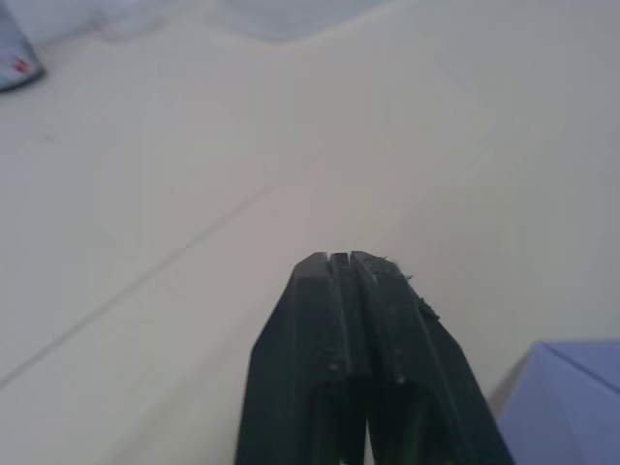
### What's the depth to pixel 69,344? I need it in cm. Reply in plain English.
It's about 17.6 centimeters away.

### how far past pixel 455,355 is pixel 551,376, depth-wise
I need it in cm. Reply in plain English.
I'd say 5.9 centimeters.

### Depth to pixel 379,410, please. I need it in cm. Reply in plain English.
Around 6.0 centimeters.

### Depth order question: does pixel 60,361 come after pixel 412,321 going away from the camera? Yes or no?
yes

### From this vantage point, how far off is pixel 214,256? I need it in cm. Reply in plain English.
Close to 20.1 centimeters.

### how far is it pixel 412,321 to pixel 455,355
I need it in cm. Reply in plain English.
Estimated: 0.9 centimeters.

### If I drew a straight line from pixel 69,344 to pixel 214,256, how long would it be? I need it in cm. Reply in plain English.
7.8 centimeters

